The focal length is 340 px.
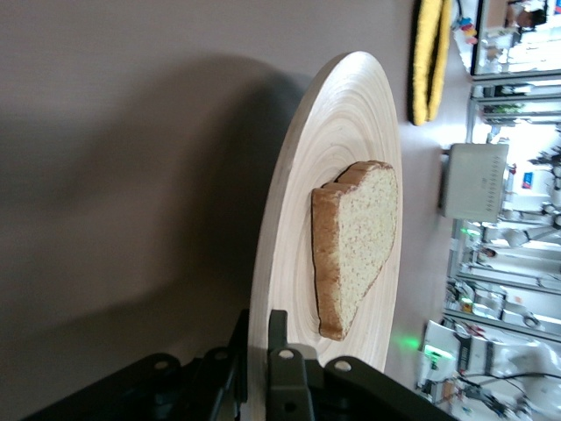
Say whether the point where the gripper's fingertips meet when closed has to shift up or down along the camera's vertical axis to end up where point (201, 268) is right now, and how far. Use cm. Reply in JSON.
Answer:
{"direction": "up", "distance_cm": 3.0}

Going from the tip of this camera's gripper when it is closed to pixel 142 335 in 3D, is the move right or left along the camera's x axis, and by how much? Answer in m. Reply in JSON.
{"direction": "left", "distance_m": 0.061}

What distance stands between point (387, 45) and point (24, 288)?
1.569ft

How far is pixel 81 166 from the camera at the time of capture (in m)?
0.137

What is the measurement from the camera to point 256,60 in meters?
0.224

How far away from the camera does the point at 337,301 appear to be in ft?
0.753

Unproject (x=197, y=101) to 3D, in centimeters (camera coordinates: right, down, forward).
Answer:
(-4.7, -6.2, 18.5)

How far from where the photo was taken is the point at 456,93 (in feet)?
3.905

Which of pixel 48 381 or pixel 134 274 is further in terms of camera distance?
pixel 134 274

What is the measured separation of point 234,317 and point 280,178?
13.4cm

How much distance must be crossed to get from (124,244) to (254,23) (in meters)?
0.160

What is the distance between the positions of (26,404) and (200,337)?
9.2cm

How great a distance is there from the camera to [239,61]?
211 mm

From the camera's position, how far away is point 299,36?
0.265 metres

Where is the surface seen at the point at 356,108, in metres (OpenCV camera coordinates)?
(0.051, -0.074, 0.237)

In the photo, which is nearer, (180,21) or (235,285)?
(180,21)

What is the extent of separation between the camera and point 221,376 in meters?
0.106

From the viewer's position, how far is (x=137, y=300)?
0.166 m

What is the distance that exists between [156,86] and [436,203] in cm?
103.3

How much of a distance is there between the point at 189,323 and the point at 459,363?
4.139 feet

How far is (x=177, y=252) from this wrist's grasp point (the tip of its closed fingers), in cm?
6.7

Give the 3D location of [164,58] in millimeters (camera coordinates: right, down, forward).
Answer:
(-58, -76, 164)

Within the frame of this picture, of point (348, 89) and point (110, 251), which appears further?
point (348, 89)

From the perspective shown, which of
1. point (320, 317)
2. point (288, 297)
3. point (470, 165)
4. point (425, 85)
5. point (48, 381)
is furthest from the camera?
point (470, 165)

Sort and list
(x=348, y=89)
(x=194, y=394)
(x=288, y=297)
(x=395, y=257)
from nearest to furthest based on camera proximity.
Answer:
(x=194, y=394)
(x=288, y=297)
(x=348, y=89)
(x=395, y=257)

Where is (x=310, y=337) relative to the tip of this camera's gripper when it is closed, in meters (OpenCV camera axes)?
(0.029, 0.021, 0.066)

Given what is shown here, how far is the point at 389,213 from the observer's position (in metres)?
0.306
